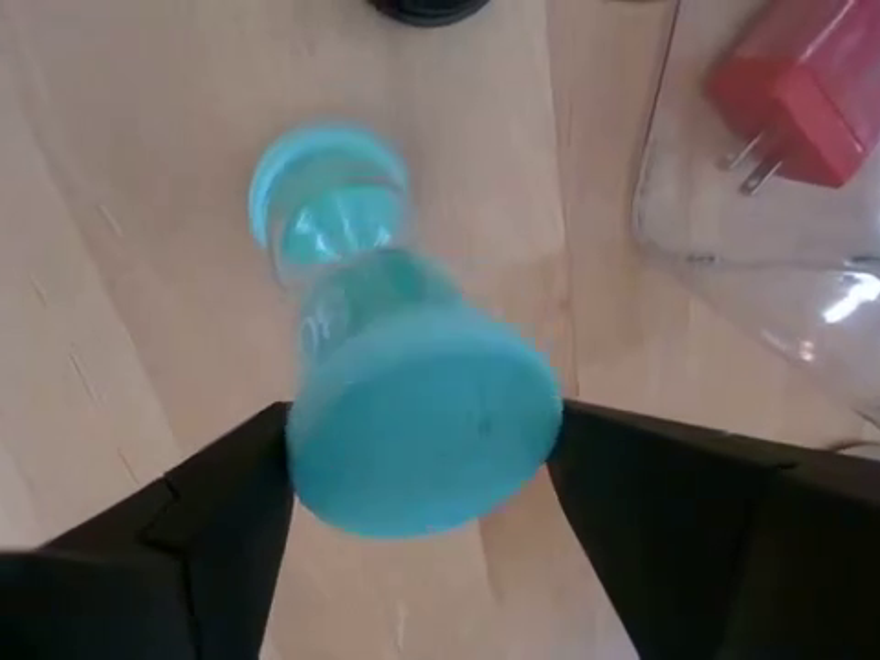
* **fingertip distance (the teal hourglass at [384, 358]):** 2.9 cm
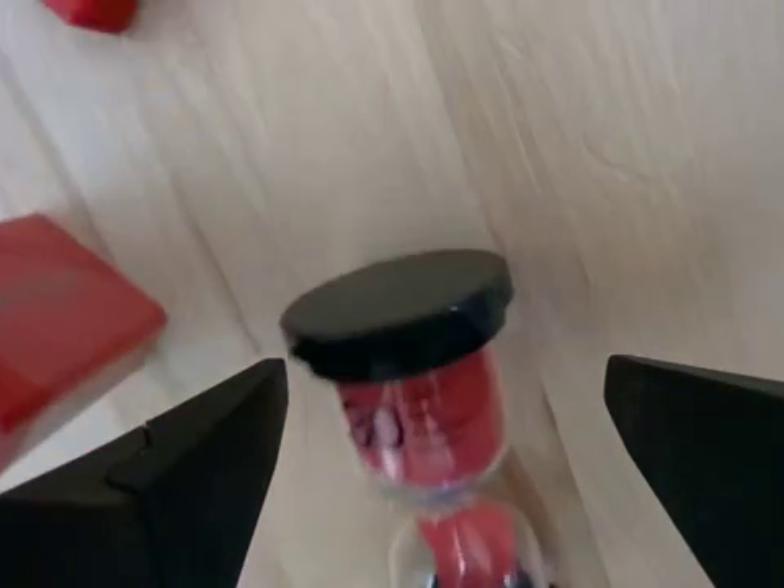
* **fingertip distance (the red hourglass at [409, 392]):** 1.4 cm
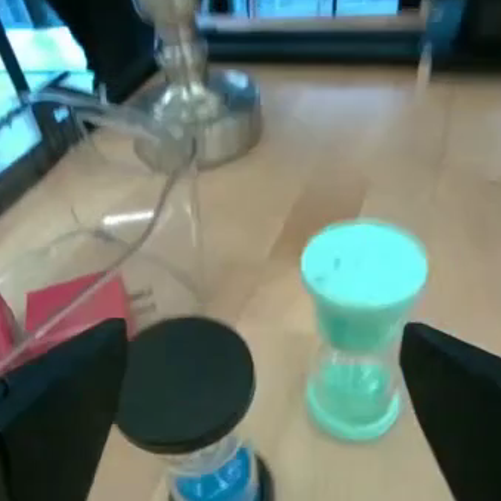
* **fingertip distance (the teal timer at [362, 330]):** 7.4 cm
